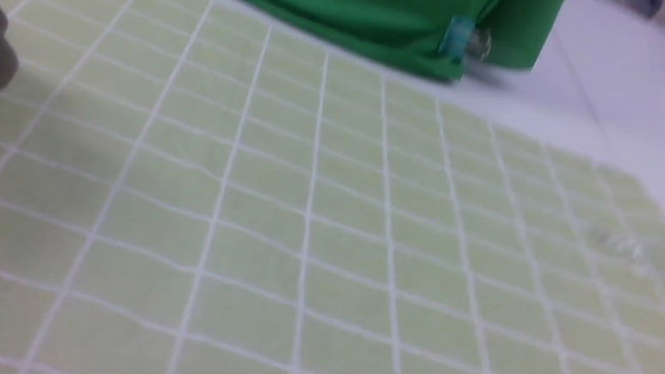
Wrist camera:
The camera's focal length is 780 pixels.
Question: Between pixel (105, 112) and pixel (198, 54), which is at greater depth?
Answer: Pixel (198, 54).

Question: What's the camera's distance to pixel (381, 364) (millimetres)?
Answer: About 343 mm.

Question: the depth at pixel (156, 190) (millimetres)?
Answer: About 383 mm.

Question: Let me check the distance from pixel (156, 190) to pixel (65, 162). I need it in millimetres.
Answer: About 44 mm.

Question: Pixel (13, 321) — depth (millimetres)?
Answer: About 282 mm.

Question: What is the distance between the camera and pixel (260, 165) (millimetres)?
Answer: About 442 mm.

